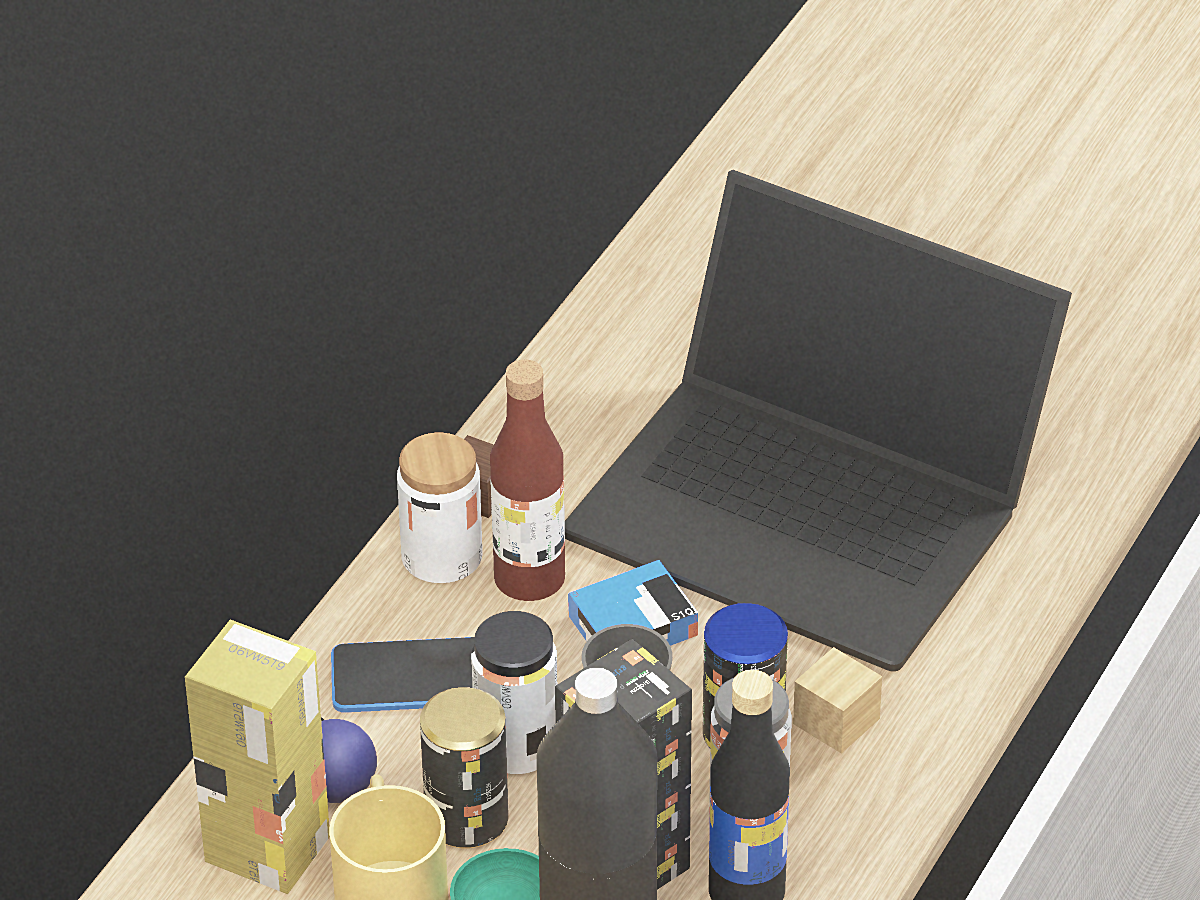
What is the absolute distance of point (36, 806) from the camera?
4270mm

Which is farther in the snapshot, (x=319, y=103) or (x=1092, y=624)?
(x=319, y=103)

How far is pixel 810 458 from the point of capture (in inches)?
139.28

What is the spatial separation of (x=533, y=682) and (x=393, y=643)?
0.21m

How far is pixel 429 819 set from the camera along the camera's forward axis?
3.17 metres

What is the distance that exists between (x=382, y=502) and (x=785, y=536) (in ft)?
3.92

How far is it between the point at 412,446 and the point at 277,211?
1.61m

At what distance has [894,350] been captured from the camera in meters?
3.51

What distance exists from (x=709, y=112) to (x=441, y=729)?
6.745ft

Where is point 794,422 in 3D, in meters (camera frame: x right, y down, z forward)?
(0.169, -0.024, 3.571)

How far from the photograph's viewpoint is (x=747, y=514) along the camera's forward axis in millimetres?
3488

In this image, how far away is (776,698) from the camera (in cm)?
316.4

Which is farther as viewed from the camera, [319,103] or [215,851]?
[319,103]

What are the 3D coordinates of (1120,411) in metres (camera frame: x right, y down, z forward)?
(0.455, -0.034, 3.598)

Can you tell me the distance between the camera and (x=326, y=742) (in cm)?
322.9

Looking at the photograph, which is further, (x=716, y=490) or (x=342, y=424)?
(x=342, y=424)

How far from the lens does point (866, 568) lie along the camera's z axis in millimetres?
3441
